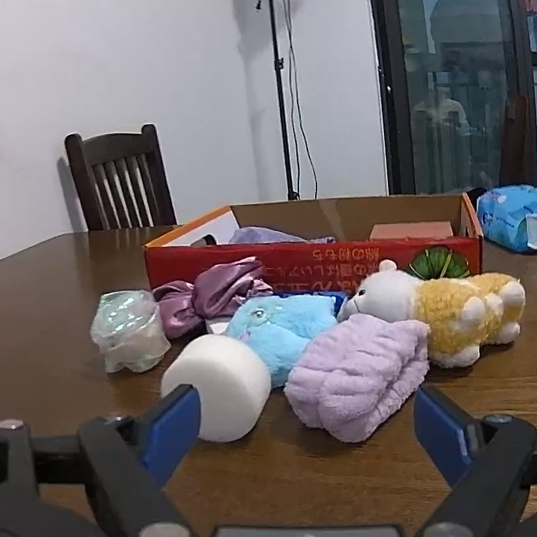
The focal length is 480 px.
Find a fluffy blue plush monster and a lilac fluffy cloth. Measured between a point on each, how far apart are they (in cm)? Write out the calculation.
Fluffy blue plush monster: pixel (276, 326), depth ≈ 34.0 cm
Lilac fluffy cloth: pixel (359, 369), depth ≈ 26.1 cm
Offset in the image plane ≈ 5.3 cm
Depth offset = 34.0 - 26.1 = 7.9 cm
Distance = √(offset in the image plane² + depth offset²) = √(5.3² + 7.9²) = 9.5 cm
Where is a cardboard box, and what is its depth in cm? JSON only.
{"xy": [294, 267], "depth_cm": 42.6}
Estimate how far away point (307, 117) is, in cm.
198.7
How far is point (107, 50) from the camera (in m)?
1.159
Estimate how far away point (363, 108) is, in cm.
194.9
